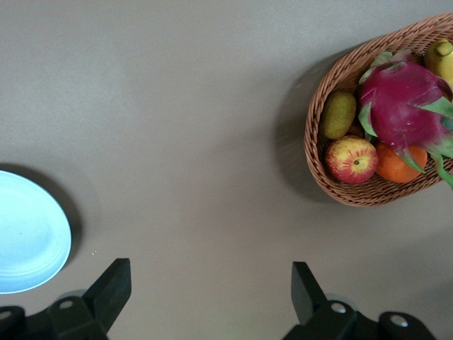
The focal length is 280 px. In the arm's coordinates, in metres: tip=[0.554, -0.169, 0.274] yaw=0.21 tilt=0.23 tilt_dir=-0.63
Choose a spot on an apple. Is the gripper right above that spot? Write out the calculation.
Apple: at (351, 159)
Going straight down, the gripper lands at: (193, 167)
Error right in the image ≈ 0.218 m
Error up in the image ≈ 0.018 m
Image right, in the arm's axes = (cos(yaw), sin(yaw)) = (cos(0.21), sin(0.21)) = (0.978, 0.208)
Image up, in the arm's axes = (-sin(yaw), cos(yaw)) = (-0.208, 0.978)
Move = error right × image right + error up × image up = 0.218 × (0.978, 0.208) + 0.018 × (-0.208, 0.978) = (0.209, 0.063) m
New position = tip + move = (0.554, -0.169) + (0.209, 0.063) = (0.763, -0.106) m
Length of the move = √(0.209² + 0.063²) = 0.218 m
Lined up (within 0.02 m)? 0.218 ≥ 0.02, so no
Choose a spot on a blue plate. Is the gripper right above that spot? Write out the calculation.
Blue plate: at (35, 230)
Going straight down, the gripper lands at: (193, 167)
Error right in the image ≈ -0.245 m
Error up in the image ≈ -0.083 m
Image right, in the arm's axes = (cos(yaw), sin(yaw)) = (cos(0.21), sin(0.21)) = (0.978, 0.208)
Image up, in the arm's axes = (-sin(yaw), cos(yaw)) = (-0.208, 0.978)
Move = error right × image right + error up × image up = -0.245 × (0.978, 0.208) + (-0.083) × (-0.208, 0.978) = (-0.222, -0.132) m
New position = tip + move = (0.554, -0.169) + (-0.222, -0.132) = (0.332, -0.301) m
Length of the move = √((-0.222)² + (-0.132)²) = 0.258 m
Lined up (within 0.02 m)? 0.258 ≥ 0.02, so no
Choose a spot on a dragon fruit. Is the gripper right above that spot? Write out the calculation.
Dragon fruit: at (406, 111)
Going straight down, the gripper lands at: (193, 167)
Error right in the image ≈ 0.267 m
Error up in the image ≈ 0.083 m
Image right, in the arm's axes = (cos(yaw), sin(yaw)) = (cos(0.21), sin(0.21)) = (0.978, 0.208)
Image up, in the arm's axes = (-sin(yaw), cos(yaw)) = (-0.208, 0.978)
Move = error right × image right + error up × image up = 0.267 × (0.978, 0.208) + 0.083 × (-0.208, 0.978) = (0.244, 0.137) m
New position = tip + move = (0.554, -0.169) + (0.244, 0.137) = (0.798, -0.032) m
Length of the move = √(0.244² + 0.137²) = 0.280 m
Lined up (within 0.02 m)? 0.280 ≥ 0.02, so no
